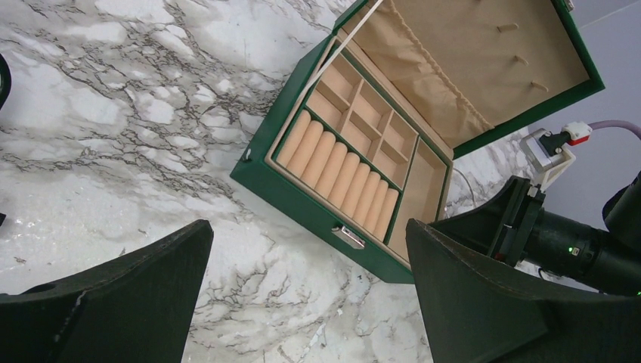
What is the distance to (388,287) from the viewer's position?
40.1 centimetres

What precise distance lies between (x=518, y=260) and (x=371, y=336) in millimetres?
176

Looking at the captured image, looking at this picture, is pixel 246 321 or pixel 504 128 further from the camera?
pixel 504 128

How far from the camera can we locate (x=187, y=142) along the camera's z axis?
0.928 feet

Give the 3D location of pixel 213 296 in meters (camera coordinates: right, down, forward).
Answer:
(-0.092, 0.093, 0.273)

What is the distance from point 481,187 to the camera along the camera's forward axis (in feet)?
1.950

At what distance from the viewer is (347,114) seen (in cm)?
32.6

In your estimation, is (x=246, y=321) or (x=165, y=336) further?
(x=246, y=321)

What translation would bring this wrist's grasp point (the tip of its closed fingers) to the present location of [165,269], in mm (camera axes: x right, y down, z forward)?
(-43, 8, -45)

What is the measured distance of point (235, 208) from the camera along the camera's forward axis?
11.78 inches

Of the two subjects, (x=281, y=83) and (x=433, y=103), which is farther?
(x=433, y=103)

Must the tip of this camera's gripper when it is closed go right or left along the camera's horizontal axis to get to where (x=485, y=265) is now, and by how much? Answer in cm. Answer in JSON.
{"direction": "right", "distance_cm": 5.3}

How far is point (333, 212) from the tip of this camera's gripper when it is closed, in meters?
0.146

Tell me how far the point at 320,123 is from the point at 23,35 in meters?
0.226

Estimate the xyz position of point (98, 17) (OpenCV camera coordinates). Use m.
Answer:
(-0.180, -0.134, 0.258)

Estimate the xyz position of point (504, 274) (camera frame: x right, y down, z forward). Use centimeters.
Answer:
(4.7, 2.3, 8.4)

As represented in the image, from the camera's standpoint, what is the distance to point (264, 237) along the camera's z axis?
31.2 cm

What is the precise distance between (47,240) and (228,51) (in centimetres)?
22.1

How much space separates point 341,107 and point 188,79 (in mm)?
145

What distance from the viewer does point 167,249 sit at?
0.346 feet

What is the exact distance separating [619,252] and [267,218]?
321 millimetres

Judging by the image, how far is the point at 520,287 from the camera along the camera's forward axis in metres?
0.072

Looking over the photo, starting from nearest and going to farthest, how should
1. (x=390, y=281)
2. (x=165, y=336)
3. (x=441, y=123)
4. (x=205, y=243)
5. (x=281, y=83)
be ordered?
(x=165, y=336), (x=205, y=243), (x=281, y=83), (x=390, y=281), (x=441, y=123)

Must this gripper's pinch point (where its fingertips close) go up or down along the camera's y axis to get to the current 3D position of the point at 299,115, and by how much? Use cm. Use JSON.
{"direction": "up", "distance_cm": 8.0}

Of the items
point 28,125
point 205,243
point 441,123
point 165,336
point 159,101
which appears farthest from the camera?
point 441,123

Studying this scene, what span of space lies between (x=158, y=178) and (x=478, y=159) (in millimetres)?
545

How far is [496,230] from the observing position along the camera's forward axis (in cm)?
32.8
